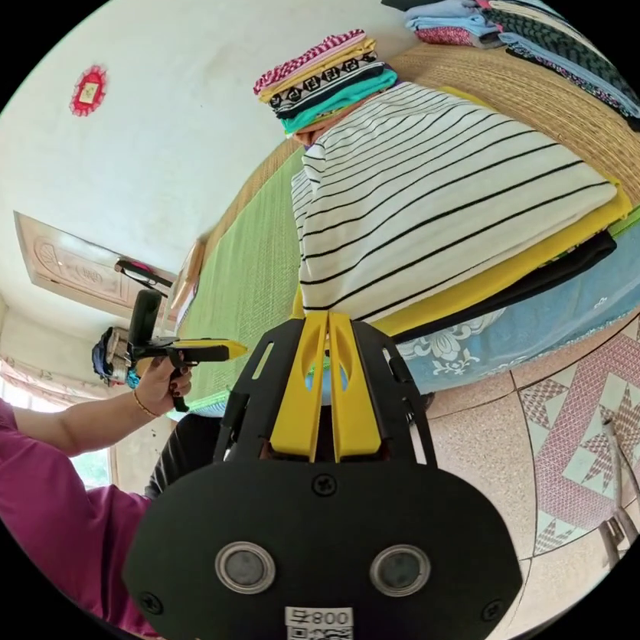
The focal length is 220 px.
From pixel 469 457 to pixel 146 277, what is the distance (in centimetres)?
235.9

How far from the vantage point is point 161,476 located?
1.691ft

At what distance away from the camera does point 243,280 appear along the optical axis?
0.650 meters

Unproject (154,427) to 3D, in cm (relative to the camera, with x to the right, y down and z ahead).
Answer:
(-255.1, 163.5, 250.0)

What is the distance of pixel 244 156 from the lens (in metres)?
0.929

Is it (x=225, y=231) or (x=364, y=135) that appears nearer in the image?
(x=364, y=135)

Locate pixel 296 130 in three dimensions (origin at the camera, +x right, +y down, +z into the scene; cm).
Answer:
(-7.4, -56.2, 49.4)

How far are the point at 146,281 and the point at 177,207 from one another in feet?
2.663

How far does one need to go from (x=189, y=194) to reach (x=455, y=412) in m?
1.752

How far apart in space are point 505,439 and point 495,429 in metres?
0.058

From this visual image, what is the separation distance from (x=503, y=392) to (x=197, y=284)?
5.217 feet

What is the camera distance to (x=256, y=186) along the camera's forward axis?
88.3 cm

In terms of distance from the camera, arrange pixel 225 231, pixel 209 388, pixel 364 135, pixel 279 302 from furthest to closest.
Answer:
pixel 225 231 → pixel 209 388 → pixel 279 302 → pixel 364 135

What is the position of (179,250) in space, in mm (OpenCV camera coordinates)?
(-1077, -525, 1406)

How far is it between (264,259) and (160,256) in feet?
4.670

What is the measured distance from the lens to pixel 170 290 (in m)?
1.490

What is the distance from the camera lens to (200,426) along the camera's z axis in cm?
71.1

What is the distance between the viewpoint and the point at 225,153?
2.920 feet

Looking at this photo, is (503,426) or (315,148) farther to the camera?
(503,426)

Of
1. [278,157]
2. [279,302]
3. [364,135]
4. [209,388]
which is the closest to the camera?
[364,135]

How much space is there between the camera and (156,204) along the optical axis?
1031mm

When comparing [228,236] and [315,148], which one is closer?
[315,148]

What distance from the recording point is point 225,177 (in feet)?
3.339
